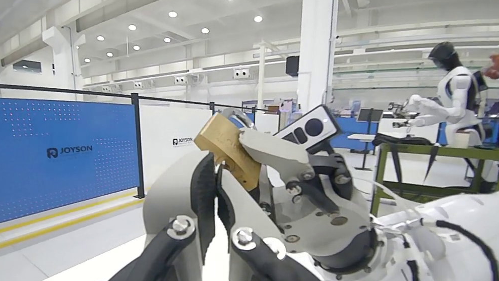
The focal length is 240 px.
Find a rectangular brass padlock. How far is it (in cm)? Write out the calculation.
Location: (226, 149)
Edges: (205, 125), (259, 173)
Size in the image = sqrt((259 - 205)^2 + (173 - 125)^2) = 72 px
Actual size: about 4.5 cm
Depth = focal length * actual size / size in the image = 240 * 4.5 / 72 = 15.0 cm
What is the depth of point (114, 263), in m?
0.528
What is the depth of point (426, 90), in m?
4.849
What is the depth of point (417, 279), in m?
0.190
